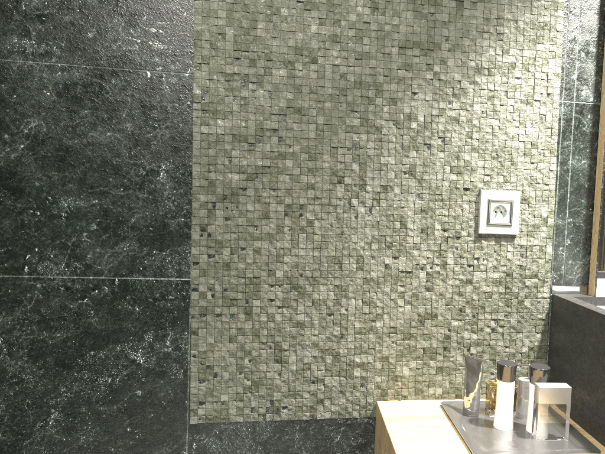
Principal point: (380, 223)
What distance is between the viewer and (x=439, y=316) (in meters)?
1.52

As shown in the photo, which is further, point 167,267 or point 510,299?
point 510,299

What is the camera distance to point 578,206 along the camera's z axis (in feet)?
5.14

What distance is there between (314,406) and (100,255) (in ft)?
2.34

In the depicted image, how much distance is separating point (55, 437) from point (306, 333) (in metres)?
0.71

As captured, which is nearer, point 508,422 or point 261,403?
point 508,422

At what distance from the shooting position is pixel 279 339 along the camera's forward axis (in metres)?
1.45

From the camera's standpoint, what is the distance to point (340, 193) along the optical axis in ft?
4.76

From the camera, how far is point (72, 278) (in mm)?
1359

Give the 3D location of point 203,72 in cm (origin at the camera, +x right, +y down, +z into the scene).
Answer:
(-47, -40, 138)

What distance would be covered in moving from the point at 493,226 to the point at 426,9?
65 cm

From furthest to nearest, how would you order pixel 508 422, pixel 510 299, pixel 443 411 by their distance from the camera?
pixel 510 299
pixel 443 411
pixel 508 422

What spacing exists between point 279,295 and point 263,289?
0.04 meters

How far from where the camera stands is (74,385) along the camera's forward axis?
54.1 inches

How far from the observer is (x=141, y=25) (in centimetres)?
135

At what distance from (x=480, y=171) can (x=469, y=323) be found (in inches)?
17.7

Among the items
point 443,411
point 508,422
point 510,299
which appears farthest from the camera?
point 510,299

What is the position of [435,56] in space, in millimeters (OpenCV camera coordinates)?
(158, -474, 1469)

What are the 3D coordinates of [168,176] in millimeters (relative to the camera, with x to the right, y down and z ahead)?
(-565, -125, 1380)

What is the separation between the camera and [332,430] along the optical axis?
1491 mm

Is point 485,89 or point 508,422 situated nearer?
point 508,422

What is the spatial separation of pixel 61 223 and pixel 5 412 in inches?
20.3

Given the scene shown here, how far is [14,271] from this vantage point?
134 centimetres
